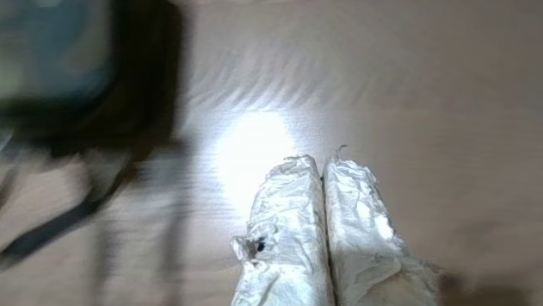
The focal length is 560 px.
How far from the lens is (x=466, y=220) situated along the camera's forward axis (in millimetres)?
634

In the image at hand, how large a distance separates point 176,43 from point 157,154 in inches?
5.52

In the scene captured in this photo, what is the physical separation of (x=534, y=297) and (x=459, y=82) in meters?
0.261

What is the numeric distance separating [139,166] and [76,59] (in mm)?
189

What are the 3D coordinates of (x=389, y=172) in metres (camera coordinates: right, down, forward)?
(0.137, 0.024, 0.653)

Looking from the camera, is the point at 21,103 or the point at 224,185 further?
the point at 224,185

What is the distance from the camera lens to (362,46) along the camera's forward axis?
67.3cm

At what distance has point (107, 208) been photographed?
69.2 cm

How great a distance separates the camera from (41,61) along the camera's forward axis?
0.541 metres

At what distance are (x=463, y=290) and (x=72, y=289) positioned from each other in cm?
47.7

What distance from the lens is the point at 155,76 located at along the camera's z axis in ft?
2.183

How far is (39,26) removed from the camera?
54.2 centimetres

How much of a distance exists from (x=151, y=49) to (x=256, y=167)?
18.3 centimetres

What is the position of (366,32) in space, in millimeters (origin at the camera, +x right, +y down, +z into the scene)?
(111, -141, 675)

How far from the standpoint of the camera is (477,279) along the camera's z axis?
0.624 metres

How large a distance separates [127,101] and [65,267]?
247 millimetres

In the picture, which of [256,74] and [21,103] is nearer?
[21,103]

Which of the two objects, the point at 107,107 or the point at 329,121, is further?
the point at 329,121

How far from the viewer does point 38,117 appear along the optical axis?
54.9cm

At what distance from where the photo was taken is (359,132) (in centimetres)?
66.3

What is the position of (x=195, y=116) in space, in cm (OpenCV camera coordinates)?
(-9.4, -4.3, 69.0)
